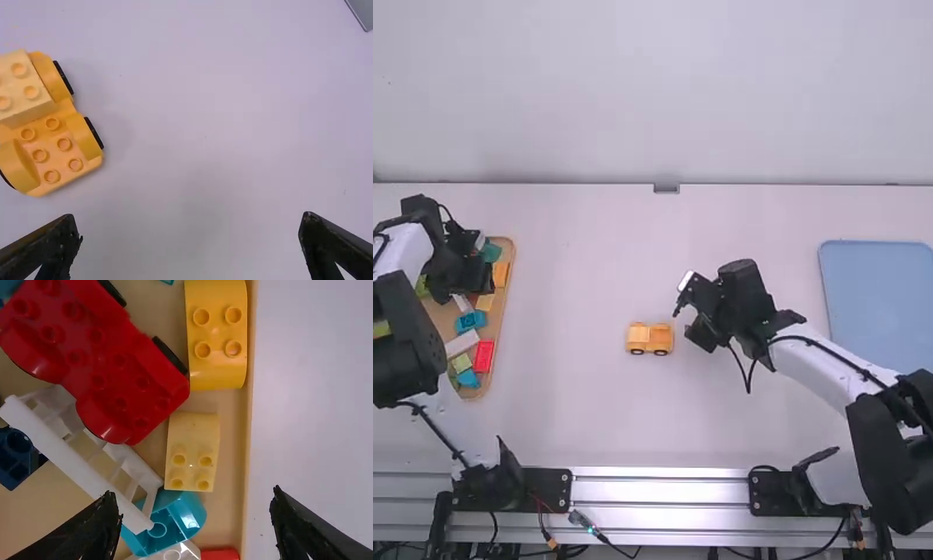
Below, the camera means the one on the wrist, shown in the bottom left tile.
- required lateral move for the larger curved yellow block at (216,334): right
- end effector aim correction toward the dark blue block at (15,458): left 4 inches and up 0 inches
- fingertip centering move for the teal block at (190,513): left 0 inches and down 2 inches
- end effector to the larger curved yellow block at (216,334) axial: 2 inches
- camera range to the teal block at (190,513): 6 inches
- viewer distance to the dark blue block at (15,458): 5 inches
